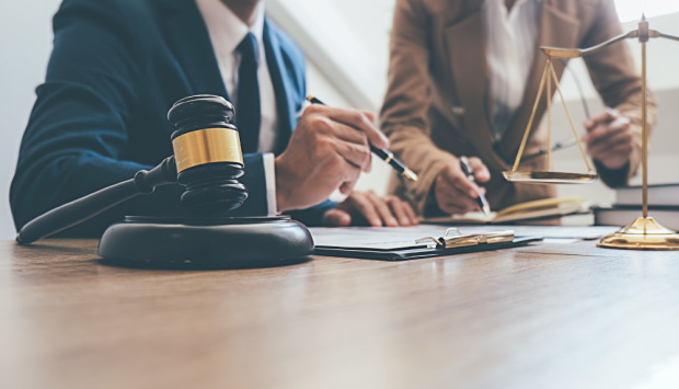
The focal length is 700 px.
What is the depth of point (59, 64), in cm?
83.1
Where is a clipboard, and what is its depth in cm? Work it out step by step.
Location: (435, 246)
Edge pixels: (317, 254), (542, 239)
Size in the image = √((542 − 317)² + (254 − 239)²) = 225 px
Actual size ≈ 17.8 cm
Distance from the camera = focal length × actual size / size in the image = 700 × 17.8 / 225 = 55.4 cm
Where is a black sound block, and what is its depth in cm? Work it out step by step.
Location: (207, 242)
Edge pixels: (100, 242), (312, 242)
Size in the image = 312 − 100 = 212 px
Actual size ≈ 14.2 cm
Distance from the camera = focal length × actual size / size in the image = 700 × 14.2 / 212 = 46.9 cm
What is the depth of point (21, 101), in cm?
114.0
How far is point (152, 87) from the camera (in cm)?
90.7
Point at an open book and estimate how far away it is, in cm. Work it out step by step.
Location: (520, 213)
Edge pixels: (424, 221), (586, 204)
Size in the image = √((586 − 424)² + (221 − 204)²) = 163 px
Actual size ≈ 21.1 cm
Distance from the camera = focal length × actual size / size in the image = 700 × 21.1 / 163 = 90.6 cm
